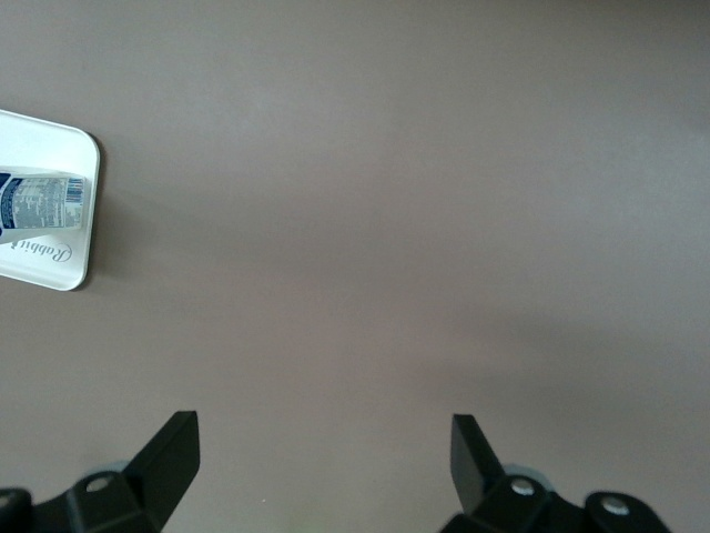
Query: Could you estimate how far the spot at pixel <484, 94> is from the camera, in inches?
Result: 20.1 inches.
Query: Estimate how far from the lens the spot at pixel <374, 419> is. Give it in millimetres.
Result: 594 millimetres.
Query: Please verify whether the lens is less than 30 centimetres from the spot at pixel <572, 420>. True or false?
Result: False.
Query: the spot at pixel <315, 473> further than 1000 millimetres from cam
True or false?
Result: False.
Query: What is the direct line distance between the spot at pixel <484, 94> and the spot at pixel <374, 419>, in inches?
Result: 17.4 inches.
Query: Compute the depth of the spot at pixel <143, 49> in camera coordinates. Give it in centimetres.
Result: 53.5 centimetres.
